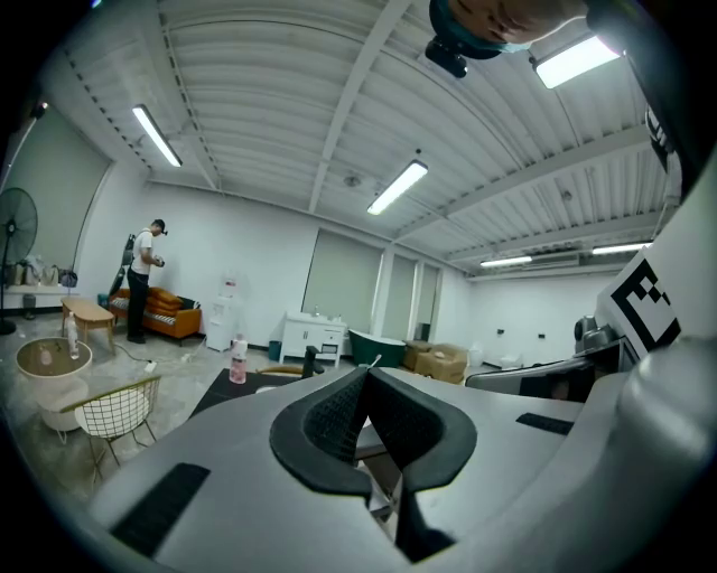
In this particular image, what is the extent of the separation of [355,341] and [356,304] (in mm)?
817

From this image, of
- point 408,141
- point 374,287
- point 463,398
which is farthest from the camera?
point 374,287

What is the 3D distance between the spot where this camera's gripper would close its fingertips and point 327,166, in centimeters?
228.1

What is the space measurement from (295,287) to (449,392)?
3.134 meters

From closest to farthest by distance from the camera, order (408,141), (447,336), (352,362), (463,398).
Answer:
(463,398)
(408,141)
(352,362)
(447,336)

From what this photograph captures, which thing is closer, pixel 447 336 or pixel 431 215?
pixel 431 215

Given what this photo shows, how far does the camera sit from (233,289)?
2289 millimetres

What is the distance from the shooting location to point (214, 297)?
2343 millimetres

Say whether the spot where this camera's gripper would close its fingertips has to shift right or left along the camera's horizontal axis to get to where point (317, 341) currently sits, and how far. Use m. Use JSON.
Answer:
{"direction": "left", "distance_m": 0.714}

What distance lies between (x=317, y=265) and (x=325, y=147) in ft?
6.694

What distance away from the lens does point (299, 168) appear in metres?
2.034

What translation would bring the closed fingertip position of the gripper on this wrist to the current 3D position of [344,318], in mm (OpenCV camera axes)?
(-346, 603, 3191)

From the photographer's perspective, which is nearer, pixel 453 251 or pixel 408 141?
pixel 408 141

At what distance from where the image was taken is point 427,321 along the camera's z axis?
4051mm

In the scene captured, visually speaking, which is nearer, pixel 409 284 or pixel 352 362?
pixel 352 362

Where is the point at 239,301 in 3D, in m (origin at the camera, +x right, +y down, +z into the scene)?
(-2.079, 0.276, 2.506)

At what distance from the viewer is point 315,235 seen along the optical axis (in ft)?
10.262

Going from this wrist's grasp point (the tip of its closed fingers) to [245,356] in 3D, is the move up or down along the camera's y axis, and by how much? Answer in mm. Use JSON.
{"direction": "down", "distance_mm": 236}

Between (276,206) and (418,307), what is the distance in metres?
3.745

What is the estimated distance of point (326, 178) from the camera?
217.0 cm

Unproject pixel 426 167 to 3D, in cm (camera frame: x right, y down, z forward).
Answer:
(61.0, -111.9, 135.0)

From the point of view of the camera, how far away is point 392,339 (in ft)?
11.038

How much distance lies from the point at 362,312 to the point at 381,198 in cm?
223.9

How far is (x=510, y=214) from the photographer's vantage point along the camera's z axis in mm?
1930

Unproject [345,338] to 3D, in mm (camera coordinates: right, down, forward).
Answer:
(-314, 1050, 3235)

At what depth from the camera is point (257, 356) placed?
2388 millimetres

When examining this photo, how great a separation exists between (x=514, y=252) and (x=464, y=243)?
3.497ft
